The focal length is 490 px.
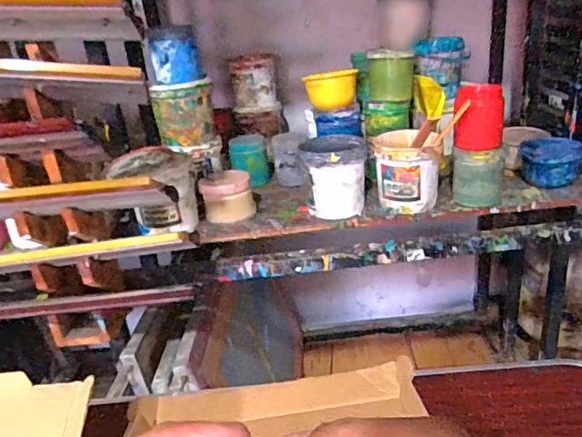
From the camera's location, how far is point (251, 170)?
106.4cm

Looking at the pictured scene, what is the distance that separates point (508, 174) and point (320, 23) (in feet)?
1.990

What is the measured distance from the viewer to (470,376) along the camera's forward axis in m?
0.604

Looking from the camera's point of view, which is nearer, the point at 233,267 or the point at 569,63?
the point at 233,267

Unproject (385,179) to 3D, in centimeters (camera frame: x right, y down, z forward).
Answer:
(16.5, -6.9, 85.2)

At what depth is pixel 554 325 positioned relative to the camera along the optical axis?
3.685ft

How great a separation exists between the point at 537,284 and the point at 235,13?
1.024 meters

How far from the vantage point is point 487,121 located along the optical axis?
2.755 ft

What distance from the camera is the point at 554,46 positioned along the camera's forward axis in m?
0.971

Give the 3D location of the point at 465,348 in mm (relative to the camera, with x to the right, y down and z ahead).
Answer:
(517, 385, 1438)

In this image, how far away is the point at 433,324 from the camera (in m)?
1.588

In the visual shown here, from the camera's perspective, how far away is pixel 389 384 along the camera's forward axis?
0.600m

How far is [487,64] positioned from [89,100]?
3.138ft

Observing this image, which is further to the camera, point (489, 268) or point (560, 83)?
point (489, 268)

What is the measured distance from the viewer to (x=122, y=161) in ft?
2.912

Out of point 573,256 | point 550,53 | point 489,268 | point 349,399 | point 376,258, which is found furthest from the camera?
point 489,268

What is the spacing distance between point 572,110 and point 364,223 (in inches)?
18.52

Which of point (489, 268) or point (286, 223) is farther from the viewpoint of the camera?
point (489, 268)

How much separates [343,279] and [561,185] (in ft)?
2.737

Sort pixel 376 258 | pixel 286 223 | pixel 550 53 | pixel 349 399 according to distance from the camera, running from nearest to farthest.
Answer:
1. pixel 349 399
2. pixel 376 258
3. pixel 286 223
4. pixel 550 53

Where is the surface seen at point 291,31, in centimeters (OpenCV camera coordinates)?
(0.1, -47.6, 125.6)

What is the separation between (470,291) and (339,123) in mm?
865

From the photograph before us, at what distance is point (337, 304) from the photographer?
1.611 m
